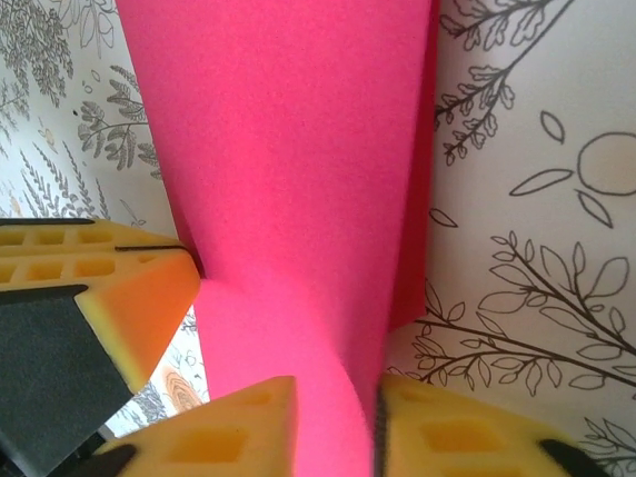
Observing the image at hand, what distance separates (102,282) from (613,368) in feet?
0.367

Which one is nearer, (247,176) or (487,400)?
(487,400)

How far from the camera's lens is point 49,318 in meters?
0.104

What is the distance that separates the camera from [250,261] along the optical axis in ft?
0.390

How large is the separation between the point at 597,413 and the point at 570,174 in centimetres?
4.1

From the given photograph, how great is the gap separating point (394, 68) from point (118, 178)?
129 millimetres

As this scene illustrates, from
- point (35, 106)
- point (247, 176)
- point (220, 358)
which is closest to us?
point (247, 176)

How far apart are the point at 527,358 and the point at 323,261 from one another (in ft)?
0.151

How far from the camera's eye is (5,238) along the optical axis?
0.132 metres

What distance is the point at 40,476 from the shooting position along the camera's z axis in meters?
0.119

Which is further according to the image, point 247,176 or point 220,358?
point 220,358

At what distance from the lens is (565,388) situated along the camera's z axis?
73 millimetres

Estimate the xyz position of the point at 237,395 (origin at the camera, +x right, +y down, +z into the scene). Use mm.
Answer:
(-15, 28, 80)

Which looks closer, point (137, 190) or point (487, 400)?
point (487, 400)

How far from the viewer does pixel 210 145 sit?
113mm

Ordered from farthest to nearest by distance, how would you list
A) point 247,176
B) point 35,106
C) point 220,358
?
point 35,106 → point 220,358 → point 247,176

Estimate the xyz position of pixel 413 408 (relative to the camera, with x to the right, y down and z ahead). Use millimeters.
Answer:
(16, 29, 73)

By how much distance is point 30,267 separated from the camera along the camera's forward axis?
11.6 centimetres

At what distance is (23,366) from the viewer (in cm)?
10.5

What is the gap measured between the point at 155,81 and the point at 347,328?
8.5 centimetres

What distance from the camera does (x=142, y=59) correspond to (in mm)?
121

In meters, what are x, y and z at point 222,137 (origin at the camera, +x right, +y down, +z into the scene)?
(-0.024, -0.025, 0.108)
